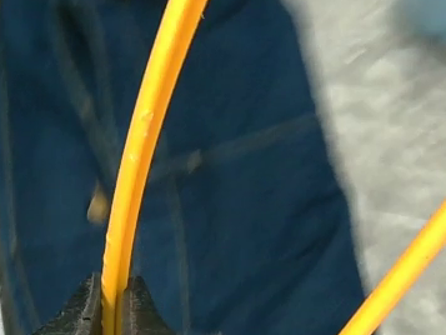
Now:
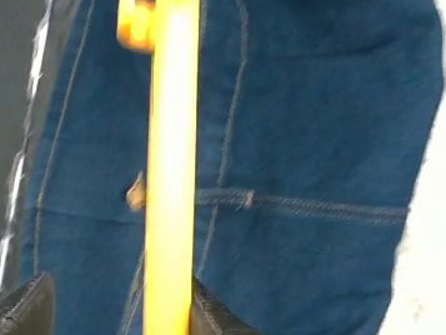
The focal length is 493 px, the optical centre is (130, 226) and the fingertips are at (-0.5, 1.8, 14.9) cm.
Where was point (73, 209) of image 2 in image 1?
[48, 238]
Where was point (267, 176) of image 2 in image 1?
[203, 134]
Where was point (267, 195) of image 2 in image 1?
[210, 148]
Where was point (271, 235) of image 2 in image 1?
[227, 180]
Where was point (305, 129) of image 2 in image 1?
[213, 87]
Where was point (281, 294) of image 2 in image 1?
[258, 228]
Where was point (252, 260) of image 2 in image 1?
[222, 210]
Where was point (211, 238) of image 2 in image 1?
[181, 206]
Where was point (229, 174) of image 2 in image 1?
[171, 145]
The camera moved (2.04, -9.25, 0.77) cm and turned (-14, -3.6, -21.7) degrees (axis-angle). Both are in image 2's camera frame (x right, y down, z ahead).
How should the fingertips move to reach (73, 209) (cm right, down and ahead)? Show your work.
Match in image 1: (48, 238)
Lens distortion: small
Corrected for the turn = (48, 238) rotated by (14, 3.6, 21.7) degrees = (101, 93)
Shift in y = 93 − 209 = -116 px
Pixels from centre = 93 − 226 = -133 px
Depth = (focal length × move down − pixels from centre × move ahead) / shift = (493 × (-9.25) − (-133) × 0.77) / (-116) = (-4560.25 − (-102.41)) / (-116) = -4457.84 / (-116) = 38.4 cm
Right of the camera = (x − centre x) × depth / focal length = (73 − 130) × 38.4 / 493 = -4.4 cm
Down from the camera = (y − centre y) × depth / focal length = (209 − 226) × 38.4 / 493 = -1.3 cm
From the fingertips = (right, down, depth) − fingertips = (-4.4, -1.3, 38.4) − (-0.5, 1.8, 14.9) = (-3.9, -3.1, 23.5) cm
Between the fingers? no
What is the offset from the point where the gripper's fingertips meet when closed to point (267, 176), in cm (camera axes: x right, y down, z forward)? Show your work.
Match in image 1: (203, 134)
Lens distortion: small
Corrected for the turn = (203, 134) rotated by (14, 3.6, 21.7) degrees = (296, 45)
Shift in y = 45 − 176 = -131 px
Pixels from centre = 45 − 226 = -181 px
Depth = (focal length × move down − pixels from centre × move ahead) / shift = (493 × (-9.25) − (-181) × 0.77) / (-131) = (-4560.25 − (-139.37)) / (-131) = -4420.88 / (-131) = 33.7 cm
Right of the camera = (x − centre x) × depth / focal length = (267 − 130) × 33.7 / 493 = 9.4 cm
Down from the camera = (y − centre y) × depth / focal length = (176 − 226) × 33.7 / 493 = -3.4 cm
From the fingertips = (right, down, depth) − fingertips = (9.4, -3.4, 33.7) − (-0.5, 1.8, 14.9) = (9.9, -5.2, 18.8) cm
Between the fingers? no
